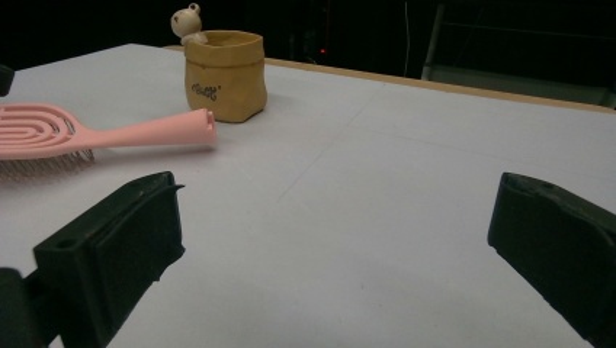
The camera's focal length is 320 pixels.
What's the distance from my viewpoint to pixel (407,268)?
Depth: 17.3 centimetres.
closer one? pixel (372,81) / pixel (397,309)
Pixel (397,309), it seems.
How much larger is the depth of pixel (295,132) than that of pixel (15,202)?
My estimate is 8.9 centimetres.
Where along the depth axis is pixel (520,18), counting from the camera?
I'd say 135.6 centimetres.
